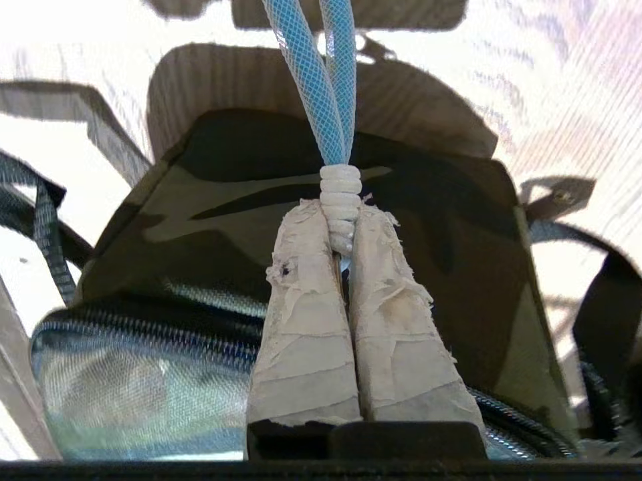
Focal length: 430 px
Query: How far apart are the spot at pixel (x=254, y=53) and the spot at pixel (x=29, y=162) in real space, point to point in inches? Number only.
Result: 6.5
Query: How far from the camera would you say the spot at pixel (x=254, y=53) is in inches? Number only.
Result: 9.5
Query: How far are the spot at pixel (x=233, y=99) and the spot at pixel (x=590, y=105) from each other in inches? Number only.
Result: 8.3
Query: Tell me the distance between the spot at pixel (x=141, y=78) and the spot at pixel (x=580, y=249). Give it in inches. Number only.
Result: 12.9
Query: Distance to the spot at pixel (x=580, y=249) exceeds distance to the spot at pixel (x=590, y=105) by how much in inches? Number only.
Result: 2.9
